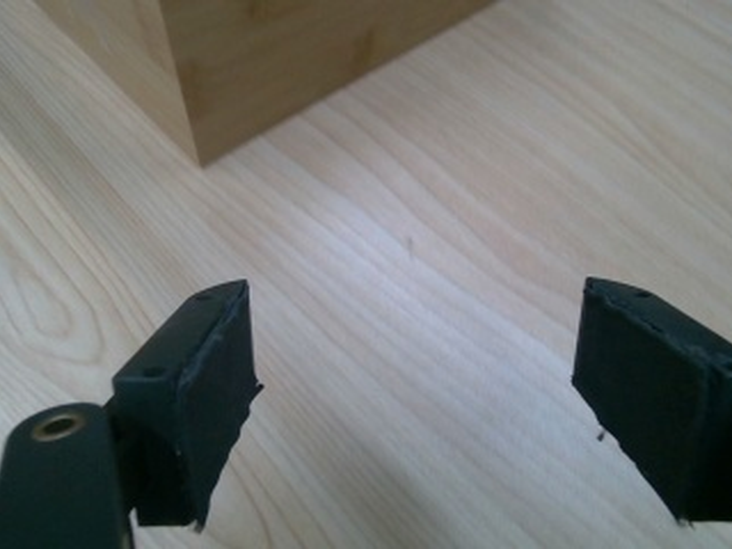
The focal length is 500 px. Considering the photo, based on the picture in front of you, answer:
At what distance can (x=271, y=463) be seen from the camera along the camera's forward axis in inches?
5.63

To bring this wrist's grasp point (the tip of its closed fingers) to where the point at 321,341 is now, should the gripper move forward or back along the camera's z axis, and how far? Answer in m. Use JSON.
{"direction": "forward", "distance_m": 0.049}

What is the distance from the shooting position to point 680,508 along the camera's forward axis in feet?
0.234

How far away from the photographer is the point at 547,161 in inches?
8.36

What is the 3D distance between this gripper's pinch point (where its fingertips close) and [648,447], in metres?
0.053

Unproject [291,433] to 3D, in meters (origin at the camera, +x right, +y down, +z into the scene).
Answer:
(-0.022, 0.047, 0.147)

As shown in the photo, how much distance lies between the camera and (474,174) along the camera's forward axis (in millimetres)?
203

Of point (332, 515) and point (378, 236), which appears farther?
point (378, 236)

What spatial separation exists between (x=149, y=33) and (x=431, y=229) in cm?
11.2

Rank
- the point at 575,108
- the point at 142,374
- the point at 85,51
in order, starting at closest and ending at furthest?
the point at 142,374 < the point at 85,51 < the point at 575,108

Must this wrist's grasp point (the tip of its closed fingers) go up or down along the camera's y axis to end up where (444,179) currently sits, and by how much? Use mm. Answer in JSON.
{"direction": "up", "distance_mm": 45}

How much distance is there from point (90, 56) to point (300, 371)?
0.160 m

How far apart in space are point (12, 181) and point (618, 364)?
197 millimetres

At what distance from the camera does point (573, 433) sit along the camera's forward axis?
15.7 centimetres

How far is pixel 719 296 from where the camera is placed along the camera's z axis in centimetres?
18.9

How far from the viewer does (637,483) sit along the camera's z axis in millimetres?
152

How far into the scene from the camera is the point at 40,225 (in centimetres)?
16.9

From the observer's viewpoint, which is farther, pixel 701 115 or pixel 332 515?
pixel 701 115

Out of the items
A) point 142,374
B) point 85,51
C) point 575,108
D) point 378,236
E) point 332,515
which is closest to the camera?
point 142,374

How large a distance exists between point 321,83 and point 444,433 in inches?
5.67

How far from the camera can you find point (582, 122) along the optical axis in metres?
0.226

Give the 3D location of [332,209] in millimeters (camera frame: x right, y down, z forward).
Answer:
(-12, -24, 187)

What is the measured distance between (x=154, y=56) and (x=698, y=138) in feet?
0.773

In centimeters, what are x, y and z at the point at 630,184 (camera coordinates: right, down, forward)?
(11.4, -3.9, 21.2)

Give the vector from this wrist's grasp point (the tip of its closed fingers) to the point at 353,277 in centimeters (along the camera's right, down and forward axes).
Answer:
(-1.5, -0.5, 6.2)

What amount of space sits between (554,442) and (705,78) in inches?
8.58

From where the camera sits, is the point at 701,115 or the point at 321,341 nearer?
the point at 321,341
